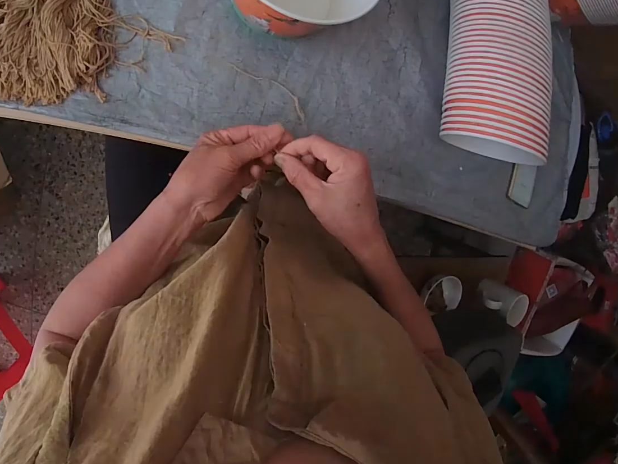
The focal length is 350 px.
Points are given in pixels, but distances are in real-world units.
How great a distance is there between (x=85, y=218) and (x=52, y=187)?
160 mm

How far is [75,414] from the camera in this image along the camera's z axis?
0.165 metres

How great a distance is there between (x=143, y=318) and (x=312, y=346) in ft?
0.396

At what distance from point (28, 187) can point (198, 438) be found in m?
1.137

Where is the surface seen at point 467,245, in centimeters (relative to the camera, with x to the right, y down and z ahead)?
(64.2, 5.7, 128.2)

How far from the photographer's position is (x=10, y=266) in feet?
2.901

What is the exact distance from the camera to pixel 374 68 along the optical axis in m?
0.435

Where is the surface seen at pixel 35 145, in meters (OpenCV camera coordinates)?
(-0.860, -0.282, 0.825)

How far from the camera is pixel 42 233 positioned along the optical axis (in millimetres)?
904

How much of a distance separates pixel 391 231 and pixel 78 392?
123.5 centimetres

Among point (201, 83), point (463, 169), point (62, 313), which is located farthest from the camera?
point (463, 169)

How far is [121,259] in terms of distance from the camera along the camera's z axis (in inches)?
12.22

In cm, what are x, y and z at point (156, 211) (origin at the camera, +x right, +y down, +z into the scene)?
(-14.7, -2.0, 31.2)

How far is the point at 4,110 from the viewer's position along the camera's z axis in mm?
289

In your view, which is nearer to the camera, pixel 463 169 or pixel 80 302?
pixel 80 302

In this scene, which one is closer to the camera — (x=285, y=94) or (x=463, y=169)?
(x=285, y=94)

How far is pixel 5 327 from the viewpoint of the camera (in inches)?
32.81

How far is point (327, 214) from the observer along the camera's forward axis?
333mm

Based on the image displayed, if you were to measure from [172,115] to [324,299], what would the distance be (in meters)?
0.276

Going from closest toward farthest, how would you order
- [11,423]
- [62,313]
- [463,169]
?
1. [11,423]
2. [62,313]
3. [463,169]

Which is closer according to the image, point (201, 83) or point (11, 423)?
point (11, 423)

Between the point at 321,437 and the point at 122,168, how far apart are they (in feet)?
1.668

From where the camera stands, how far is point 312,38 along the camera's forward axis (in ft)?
1.306
